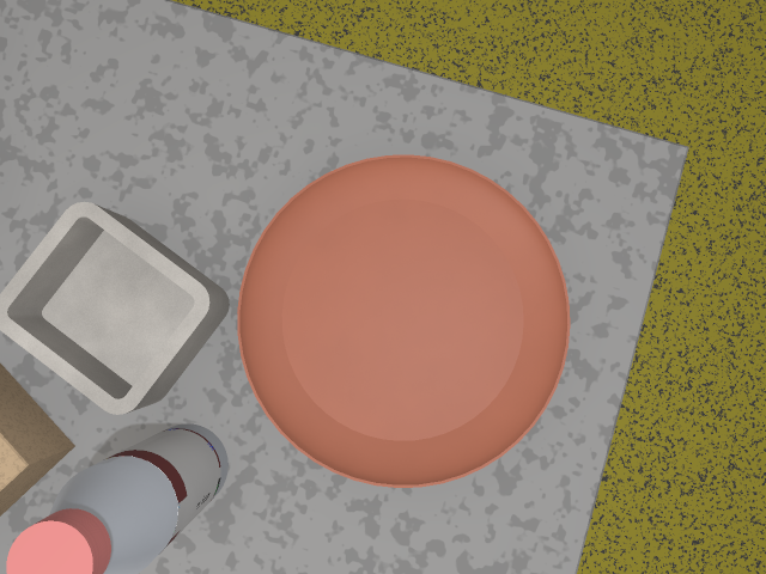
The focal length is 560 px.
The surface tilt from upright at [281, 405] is 59°.
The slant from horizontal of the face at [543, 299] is 28°.
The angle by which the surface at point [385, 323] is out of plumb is 90°.
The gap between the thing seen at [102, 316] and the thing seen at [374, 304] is 1.0 cm.
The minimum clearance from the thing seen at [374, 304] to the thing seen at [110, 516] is 3.5 cm.
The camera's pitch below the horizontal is 86°.
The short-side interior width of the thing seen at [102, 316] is 6.7 cm.
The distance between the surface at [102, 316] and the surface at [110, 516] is 14.5 cm.
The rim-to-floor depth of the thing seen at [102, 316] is 3.0 cm.
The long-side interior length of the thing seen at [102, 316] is 7.8 cm.
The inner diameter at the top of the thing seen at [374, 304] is 18.5 cm.
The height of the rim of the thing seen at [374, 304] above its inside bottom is 1.3 cm.
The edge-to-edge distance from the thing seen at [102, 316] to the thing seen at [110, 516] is 1.7 cm.
